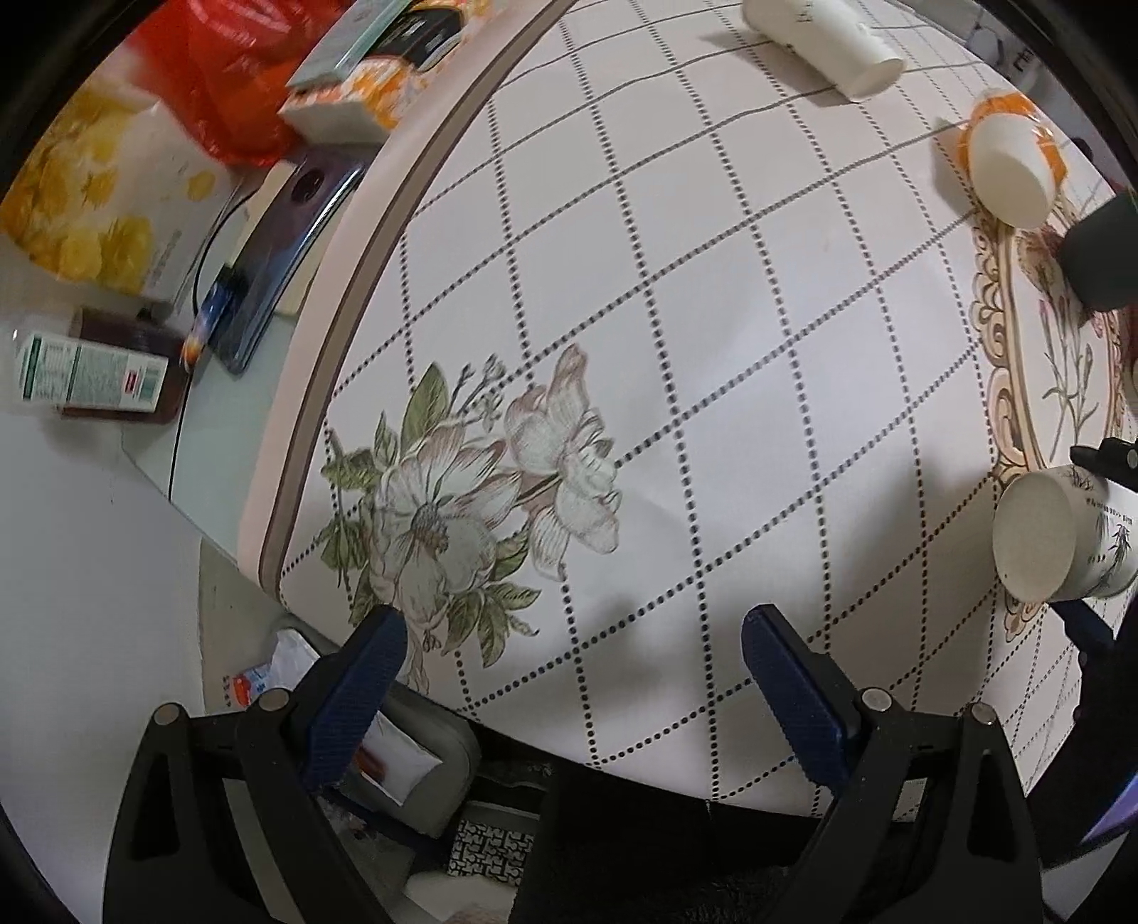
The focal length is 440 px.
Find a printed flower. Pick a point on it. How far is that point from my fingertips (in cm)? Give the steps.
Where the fingertips would meet: pixel (571, 596), depth: about 13.1 cm
Printed flower: pixel (555, 431), depth: about 18.3 cm
Ahead = object depth - fingertip depth = 18.3 - 13.1 = 5.2 cm
Right of the fingertips: about -0.7 cm
Down from the fingertips: about -5.6 cm
Total distance = sqrt(ahead^2 + right^2 + down^2) = sqrt(5.2^2 + (-0.7)^2 + (-5.6)^2) = 7.7 cm
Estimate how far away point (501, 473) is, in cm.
18.8
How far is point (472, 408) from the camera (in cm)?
18.8
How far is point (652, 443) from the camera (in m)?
0.177
